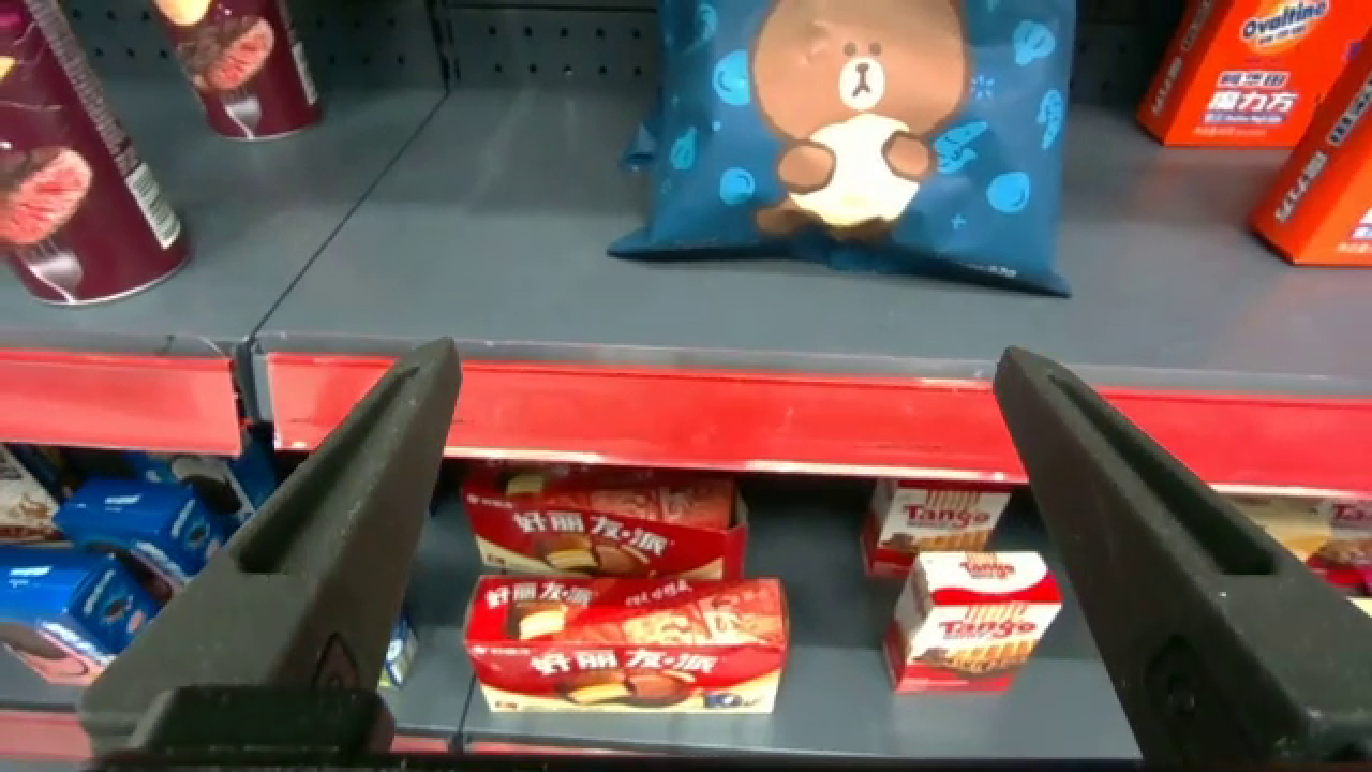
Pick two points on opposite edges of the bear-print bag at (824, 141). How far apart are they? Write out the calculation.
Real span: about 21.7 cm
Endpoints: (636, 137), (1060, 147)
Span in the image = sqrt((1060 - 636)^2 + (147 - 137)^2) = 424 px
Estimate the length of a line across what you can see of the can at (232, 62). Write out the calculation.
Real span: about 6.7 cm
Endpoints: (190, 80), (297, 37)
Span in the image = sqrt((297 - 190)^2 + (80 - 37)^2) = 115 px
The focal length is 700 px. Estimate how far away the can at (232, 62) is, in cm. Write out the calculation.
Distance = focal length * real span / span in the image = 700 * 6.7 / 115 = 40.8 cm
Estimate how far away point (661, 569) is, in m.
0.637
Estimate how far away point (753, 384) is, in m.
0.276
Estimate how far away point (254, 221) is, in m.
0.367
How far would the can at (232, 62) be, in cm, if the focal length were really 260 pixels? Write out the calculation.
Distance = focal length * real span / span in the image = 260 * 6.7 / 115 = 15.1 cm
